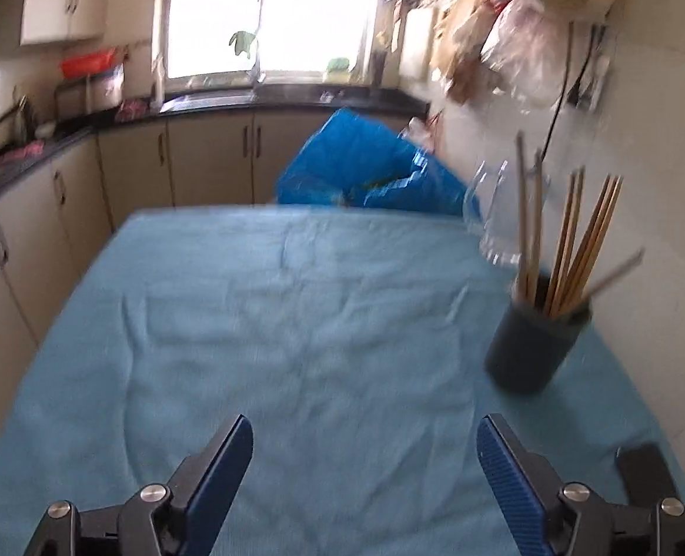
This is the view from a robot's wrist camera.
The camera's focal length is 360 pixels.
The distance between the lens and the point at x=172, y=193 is 1448 mm.
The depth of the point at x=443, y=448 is 260 mm.
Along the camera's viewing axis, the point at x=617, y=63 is 415 mm out.
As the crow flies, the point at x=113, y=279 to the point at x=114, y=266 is 33 mm.
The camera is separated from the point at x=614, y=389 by 319 mm.
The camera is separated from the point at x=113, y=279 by 409 mm.
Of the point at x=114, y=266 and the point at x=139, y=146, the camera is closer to the point at x=114, y=266.
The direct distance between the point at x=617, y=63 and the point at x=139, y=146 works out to 1605 mm.
